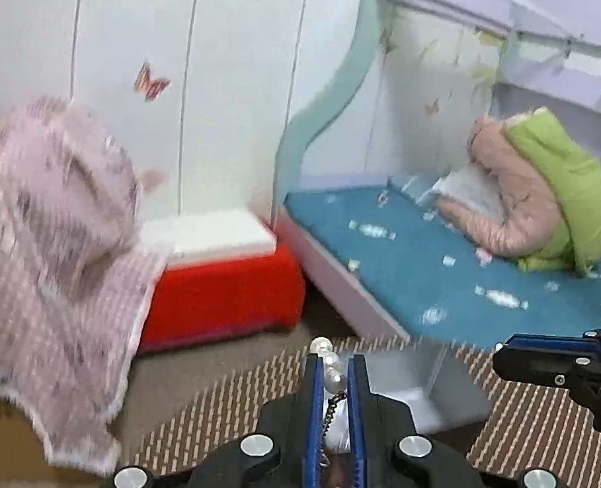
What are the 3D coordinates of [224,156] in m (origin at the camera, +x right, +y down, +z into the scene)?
(-0.286, -0.327, 1.478)

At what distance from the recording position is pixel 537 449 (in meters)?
0.31

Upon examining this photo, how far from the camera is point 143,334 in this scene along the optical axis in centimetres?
122.9

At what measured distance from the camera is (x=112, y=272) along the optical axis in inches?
43.93

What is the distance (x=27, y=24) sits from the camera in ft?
3.08

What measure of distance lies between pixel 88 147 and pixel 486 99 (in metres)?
1.85

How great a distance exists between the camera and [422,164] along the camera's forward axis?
187.5 centimetres

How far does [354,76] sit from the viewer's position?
4.972ft

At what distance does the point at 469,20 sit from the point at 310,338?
1600 mm

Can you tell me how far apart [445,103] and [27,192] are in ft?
5.74

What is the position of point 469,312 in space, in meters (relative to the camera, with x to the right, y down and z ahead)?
(0.455, 0.182, 1.017)

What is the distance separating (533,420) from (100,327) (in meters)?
0.98

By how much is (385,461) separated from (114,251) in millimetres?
1182

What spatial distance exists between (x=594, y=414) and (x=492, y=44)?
2.12 m

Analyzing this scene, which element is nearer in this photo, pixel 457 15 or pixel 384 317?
pixel 384 317

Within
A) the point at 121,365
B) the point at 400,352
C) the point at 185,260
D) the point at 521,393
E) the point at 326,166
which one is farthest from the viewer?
the point at 326,166

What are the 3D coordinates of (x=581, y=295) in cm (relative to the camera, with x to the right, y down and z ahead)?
(95.9, 16.8, 114.3)

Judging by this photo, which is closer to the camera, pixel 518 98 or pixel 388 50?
pixel 388 50

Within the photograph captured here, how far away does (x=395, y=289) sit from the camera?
42.83 inches

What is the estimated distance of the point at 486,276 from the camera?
47.50 inches

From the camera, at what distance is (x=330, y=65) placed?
1.48 m

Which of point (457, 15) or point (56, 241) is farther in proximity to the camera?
point (457, 15)

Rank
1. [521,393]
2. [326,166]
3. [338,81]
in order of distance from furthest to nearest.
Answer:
[326,166] > [338,81] > [521,393]
